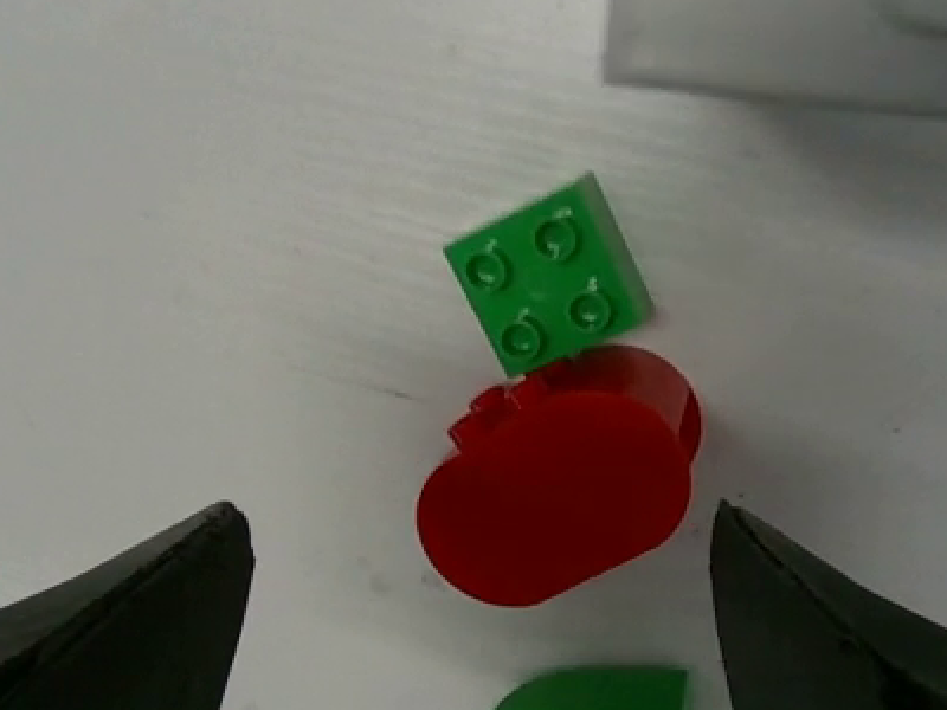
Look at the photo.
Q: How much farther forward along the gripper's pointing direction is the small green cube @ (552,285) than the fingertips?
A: That'd be 6.0 centimetres.
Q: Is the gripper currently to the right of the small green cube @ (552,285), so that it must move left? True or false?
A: False.
